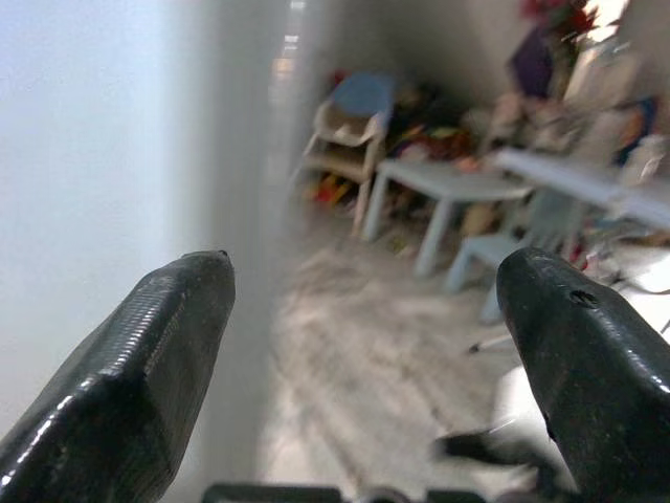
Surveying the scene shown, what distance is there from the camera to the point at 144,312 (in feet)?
0.22

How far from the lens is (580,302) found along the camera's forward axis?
74 millimetres

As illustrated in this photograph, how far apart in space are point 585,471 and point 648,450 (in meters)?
0.01

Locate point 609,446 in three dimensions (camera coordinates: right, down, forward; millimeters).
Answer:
(41, 30, 64)

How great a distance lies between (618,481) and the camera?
6.3 cm

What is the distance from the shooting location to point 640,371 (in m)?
0.06

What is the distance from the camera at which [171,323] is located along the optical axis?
0.221ft

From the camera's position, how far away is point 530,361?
86 millimetres

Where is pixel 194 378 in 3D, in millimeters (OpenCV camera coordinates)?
(-25, 23, 76)

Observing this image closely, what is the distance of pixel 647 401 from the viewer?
0.190 ft

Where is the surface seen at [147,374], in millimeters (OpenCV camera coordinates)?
(-27, 17, 60)

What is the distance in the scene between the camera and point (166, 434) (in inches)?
2.62

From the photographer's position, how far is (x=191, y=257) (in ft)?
0.30
